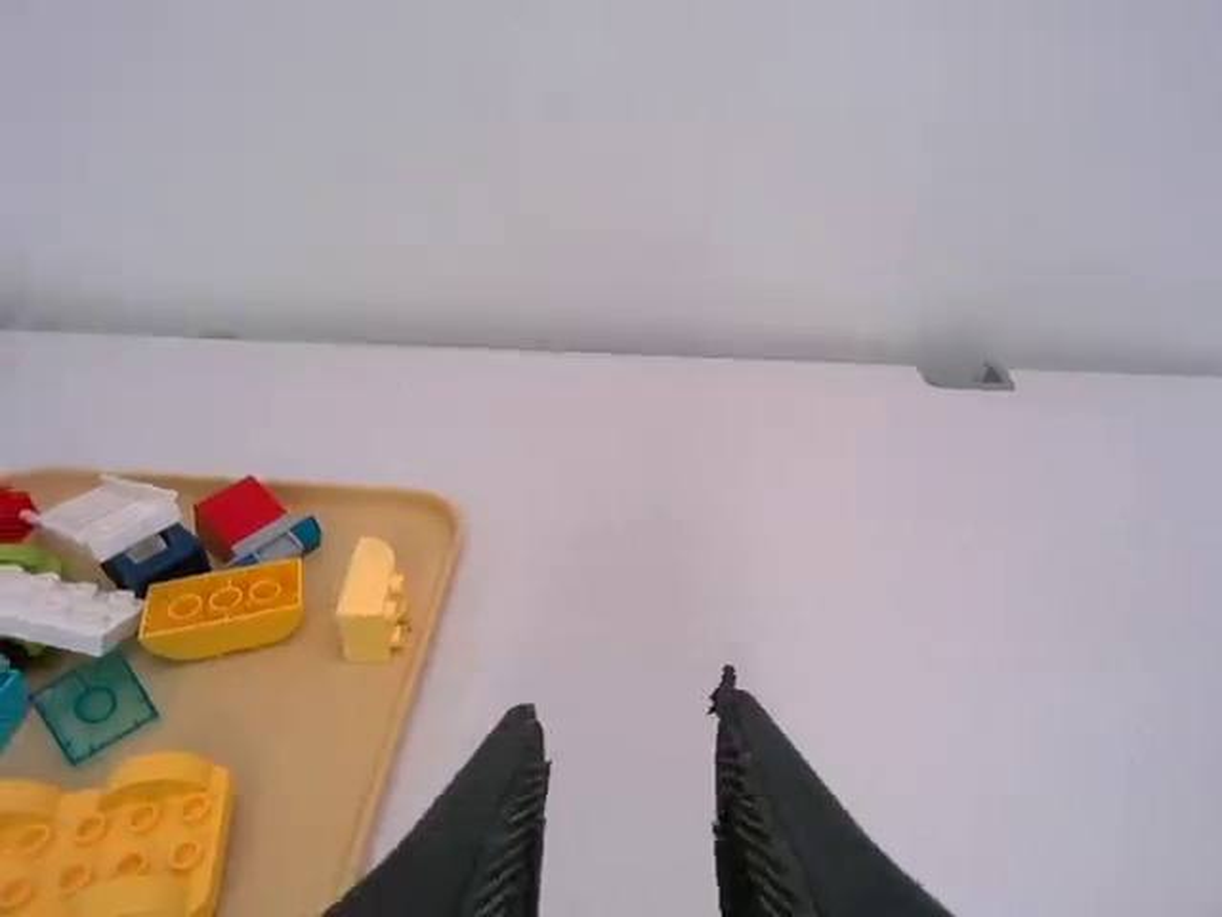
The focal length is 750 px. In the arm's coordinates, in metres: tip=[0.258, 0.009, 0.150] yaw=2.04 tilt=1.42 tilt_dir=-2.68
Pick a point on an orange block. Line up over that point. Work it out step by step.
Orange block: at (228, 612)
Where the gripper would land: below the image
Error right in the image ≈ -0.169 m
Error up in the image ≈ 0.172 m
Image right, in the arm's axes = (cos(yaw), sin(yaw)) = (cos(2.04), sin(2.04)) = (-0.452, 0.892)
Image up, in the arm's axes = (-sin(yaw), cos(yaw)) = (-0.892, -0.452)
Move = error right × image right + error up × image up = -0.169 × (-0.452, 0.892) + 0.172 × (-0.892, -0.452) = (-0.077, -0.228) m
Goal = tip + move = (0.258, 0.009) + (-0.077, -0.228) = (0.181, -0.219) m
Length of the move = √((-0.077)² + (-0.228)²) = 0.241 m
Lined up to begin with (within 0.02 m)? 0.241 ≥ 0.02, so no
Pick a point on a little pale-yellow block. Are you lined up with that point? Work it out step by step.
Little pale-yellow block: at (365, 600)
Where the gripper would land: below the image
Error right in the image ≈ -0.106 m
Error up in the image ≈ 0.169 m
Image right, in the arm's axes = (cos(yaw), sin(yaw)) = (cos(2.04), sin(2.04)) = (-0.452, 0.892)
Image up, in the arm's axes = (-sin(yaw), cos(yaw)) = (-0.892, -0.452)
Move = error right × image right + error up × image up = -0.106 × (-0.452, 0.892) + 0.169 × (-0.892, -0.452) = (-0.103, -0.171) m
Goal = tip + move = (0.258, 0.009) + (-0.103, -0.171) = (0.155, -0.162) m
Length of the move = √((-0.103)² + (-0.171)²) = 0.200 m
Lined up (within 0.02 m)? 0.200 ≥ 0.02, so no
